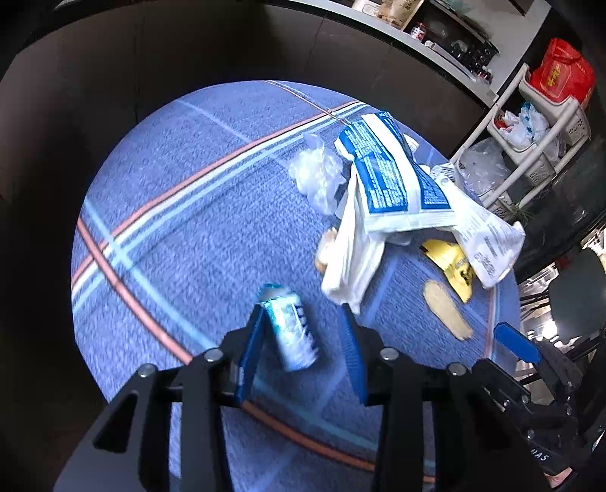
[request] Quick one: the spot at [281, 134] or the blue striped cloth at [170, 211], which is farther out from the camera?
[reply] spot at [281, 134]
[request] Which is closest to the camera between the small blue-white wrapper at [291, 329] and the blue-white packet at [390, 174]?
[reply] small blue-white wrapper
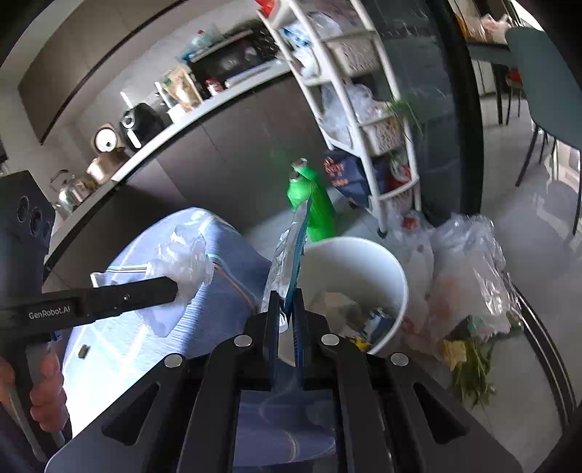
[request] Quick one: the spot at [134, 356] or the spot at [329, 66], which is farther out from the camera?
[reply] spot at [329, 66]
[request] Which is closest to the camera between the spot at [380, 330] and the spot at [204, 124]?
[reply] spot at [380, 330]
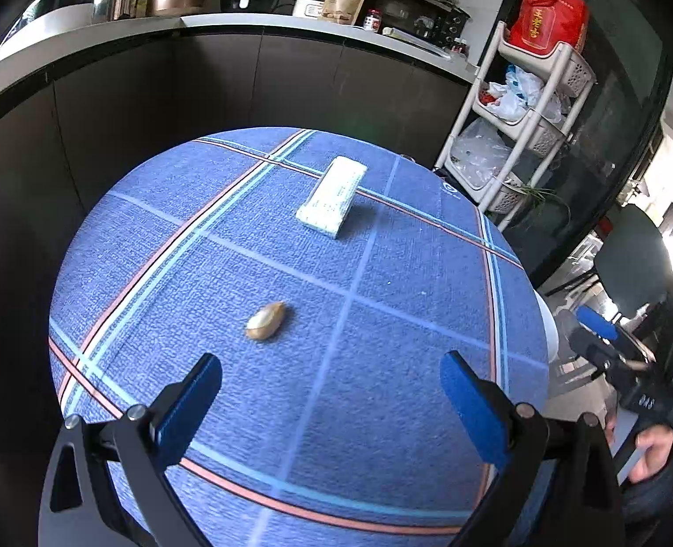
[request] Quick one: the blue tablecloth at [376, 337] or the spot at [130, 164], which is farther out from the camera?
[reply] spot at [130, 164]
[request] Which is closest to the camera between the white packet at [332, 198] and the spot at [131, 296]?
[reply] spot at [131, 296]
